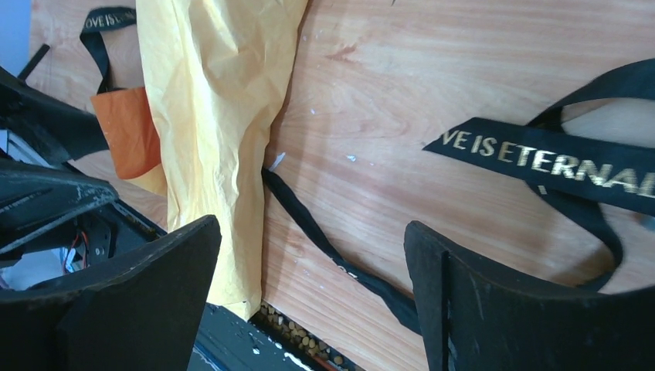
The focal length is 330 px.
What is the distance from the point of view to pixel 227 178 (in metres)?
0.220

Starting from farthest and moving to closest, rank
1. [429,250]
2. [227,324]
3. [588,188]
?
[227,324], [588,188], [429,250]

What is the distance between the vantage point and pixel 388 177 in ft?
0.696

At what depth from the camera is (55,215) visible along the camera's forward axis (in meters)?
0.216

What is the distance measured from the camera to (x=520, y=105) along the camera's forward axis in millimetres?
171

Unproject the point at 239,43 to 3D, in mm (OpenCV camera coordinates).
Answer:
(-53, -88, 208)

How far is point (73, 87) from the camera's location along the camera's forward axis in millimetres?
453

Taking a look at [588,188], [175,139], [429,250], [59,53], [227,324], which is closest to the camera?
[429,250]

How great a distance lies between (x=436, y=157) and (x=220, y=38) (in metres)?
0.150

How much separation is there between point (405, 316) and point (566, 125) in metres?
0.135

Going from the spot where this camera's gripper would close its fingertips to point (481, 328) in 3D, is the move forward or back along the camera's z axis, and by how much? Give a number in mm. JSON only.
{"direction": "back", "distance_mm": 76}

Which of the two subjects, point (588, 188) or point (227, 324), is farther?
point (227, 324)

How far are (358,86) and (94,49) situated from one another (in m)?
0.371

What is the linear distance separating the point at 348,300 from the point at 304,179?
0.092 m

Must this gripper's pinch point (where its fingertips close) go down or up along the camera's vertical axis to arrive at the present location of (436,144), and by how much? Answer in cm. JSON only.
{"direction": "up", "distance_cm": 4.1}

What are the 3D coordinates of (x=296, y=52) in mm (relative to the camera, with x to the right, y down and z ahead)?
(-21, -98, 247)

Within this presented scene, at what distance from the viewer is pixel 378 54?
0.212 meters

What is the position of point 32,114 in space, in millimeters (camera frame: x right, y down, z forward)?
(-222, -53, 249)

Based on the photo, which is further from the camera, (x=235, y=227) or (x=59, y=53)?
(x=59, y=53)

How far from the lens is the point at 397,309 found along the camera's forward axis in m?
0.206

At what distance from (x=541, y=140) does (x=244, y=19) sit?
17.9 cm

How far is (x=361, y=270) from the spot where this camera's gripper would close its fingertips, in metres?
0.082

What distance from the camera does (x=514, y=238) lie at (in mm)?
175

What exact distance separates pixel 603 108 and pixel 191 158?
0.801 feet

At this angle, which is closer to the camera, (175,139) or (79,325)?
(79,325)

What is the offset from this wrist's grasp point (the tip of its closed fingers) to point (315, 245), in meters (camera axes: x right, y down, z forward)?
(-0.001, 0.028, 0.097)

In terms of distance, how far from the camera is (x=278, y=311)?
0.956 feet
